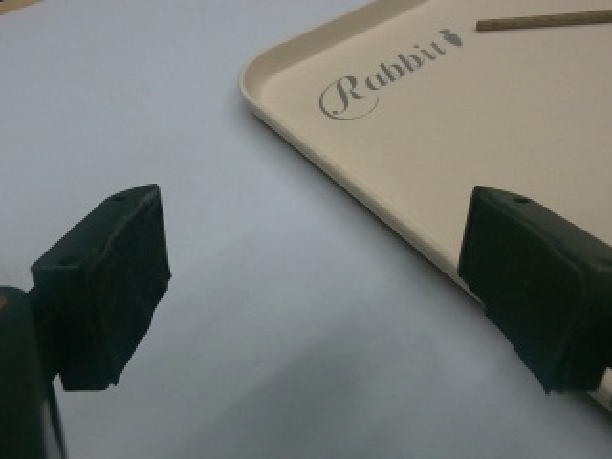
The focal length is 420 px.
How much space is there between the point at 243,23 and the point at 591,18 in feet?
0.676

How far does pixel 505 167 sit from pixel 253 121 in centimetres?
11.8

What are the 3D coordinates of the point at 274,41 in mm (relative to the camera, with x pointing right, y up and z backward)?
(-20, 118, -259)

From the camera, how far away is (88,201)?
0.181m

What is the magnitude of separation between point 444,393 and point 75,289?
0.339 ft

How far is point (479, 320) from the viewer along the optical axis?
0.446ft

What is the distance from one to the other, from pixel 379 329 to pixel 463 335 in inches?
1.03

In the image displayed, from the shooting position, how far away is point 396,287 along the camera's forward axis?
0.145 meters

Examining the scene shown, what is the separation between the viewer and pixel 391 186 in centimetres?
17.2

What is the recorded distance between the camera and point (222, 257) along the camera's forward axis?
6.23 inches

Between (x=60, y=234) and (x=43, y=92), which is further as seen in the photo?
(x=43, y=92)

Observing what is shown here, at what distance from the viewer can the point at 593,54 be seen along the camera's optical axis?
0.722 ft

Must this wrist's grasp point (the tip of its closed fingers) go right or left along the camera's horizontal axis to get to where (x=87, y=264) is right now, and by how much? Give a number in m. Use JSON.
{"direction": "left", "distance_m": 0.037}

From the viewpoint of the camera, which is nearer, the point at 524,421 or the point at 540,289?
the point at 540,289

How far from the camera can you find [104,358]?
0.074 meters

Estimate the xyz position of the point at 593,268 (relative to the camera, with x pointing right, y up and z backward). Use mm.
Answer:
(48, -7, -72)

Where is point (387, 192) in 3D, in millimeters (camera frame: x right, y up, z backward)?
(33, 15, -170)

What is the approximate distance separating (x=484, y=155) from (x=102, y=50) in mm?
246

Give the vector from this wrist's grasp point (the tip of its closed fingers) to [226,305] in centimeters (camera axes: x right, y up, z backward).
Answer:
(-2.8, -3.1, -3.7)

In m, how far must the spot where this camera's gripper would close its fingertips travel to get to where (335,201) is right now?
0.066

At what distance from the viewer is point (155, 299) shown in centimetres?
9.7

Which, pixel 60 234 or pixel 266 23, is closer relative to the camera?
pixel 60 234

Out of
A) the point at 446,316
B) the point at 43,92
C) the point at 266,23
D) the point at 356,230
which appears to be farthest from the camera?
the point at 266,23

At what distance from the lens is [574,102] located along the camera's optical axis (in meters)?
0.197

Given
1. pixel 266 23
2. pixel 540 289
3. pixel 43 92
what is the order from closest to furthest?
pixel 540 289 → pixel 43 92 → pixel 266 23

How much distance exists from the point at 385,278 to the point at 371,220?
2.7cm

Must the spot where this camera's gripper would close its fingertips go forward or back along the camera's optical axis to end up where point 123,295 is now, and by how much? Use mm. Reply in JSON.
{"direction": "back", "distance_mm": 27}
